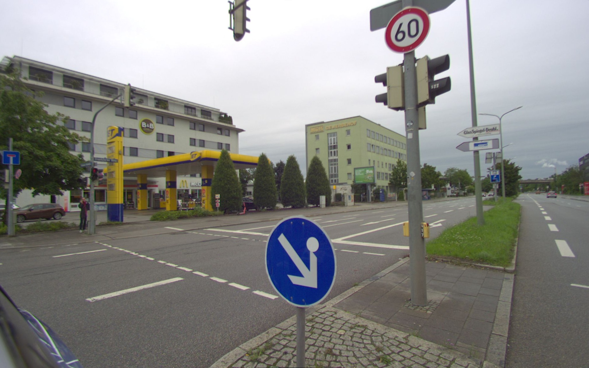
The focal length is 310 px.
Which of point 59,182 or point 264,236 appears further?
point 59,182

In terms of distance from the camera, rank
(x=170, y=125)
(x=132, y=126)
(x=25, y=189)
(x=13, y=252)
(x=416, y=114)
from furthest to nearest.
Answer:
(x=170, y=125) → (x=132, y=126) → (x=25, y=189) → (x=13, y=252) → (x=416, y=114)

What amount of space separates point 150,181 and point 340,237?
4314 centimetres

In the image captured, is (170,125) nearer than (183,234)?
No

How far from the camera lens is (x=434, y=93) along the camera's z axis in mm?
3801

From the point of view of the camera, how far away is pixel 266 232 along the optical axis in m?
14.0

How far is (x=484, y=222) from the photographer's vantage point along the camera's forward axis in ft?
32.4

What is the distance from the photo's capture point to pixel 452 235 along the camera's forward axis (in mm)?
8526

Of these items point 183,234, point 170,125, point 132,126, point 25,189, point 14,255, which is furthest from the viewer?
point 170,125

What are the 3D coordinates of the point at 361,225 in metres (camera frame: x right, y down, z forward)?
(3.59, 2.10, 15.44)

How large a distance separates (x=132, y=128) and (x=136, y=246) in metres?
40.1

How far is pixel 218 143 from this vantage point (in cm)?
5858

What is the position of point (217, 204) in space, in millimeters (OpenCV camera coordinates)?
(-5776, 1686, 24384)

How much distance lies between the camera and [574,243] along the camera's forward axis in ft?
29.4

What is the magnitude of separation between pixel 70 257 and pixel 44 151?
33.9 feet

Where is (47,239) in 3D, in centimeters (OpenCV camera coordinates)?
(-1083, 247, 1369)

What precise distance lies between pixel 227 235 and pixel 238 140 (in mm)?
51555

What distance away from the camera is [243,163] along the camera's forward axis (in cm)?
3059

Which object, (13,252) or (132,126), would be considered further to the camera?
(132,126)

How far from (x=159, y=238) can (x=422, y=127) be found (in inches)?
488

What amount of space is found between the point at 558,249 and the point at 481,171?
3.07 m

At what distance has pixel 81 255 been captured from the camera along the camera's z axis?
30.9ft

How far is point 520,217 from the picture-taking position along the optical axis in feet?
48.4
